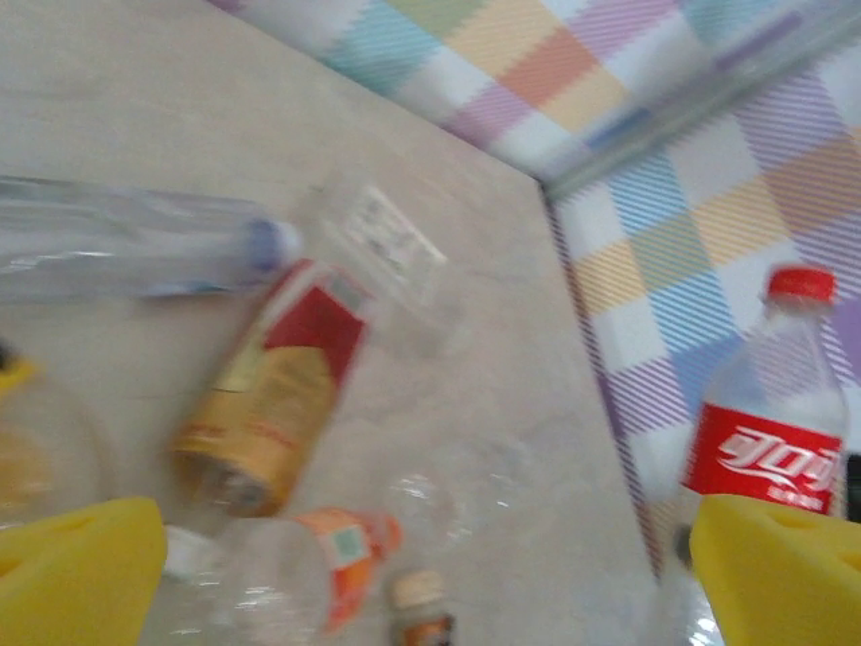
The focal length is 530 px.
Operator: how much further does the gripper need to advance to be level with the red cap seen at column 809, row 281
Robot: Close to 18.0cm.
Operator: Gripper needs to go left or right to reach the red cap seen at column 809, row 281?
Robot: My answer: right.
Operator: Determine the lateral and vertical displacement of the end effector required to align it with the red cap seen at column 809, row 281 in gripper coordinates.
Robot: Go 19.6cm to the right and 2.5cm down.
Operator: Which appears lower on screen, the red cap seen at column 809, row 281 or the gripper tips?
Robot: The gripper tips are lower in the camera image.
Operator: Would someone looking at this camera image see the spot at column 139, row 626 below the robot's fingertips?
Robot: Yes.
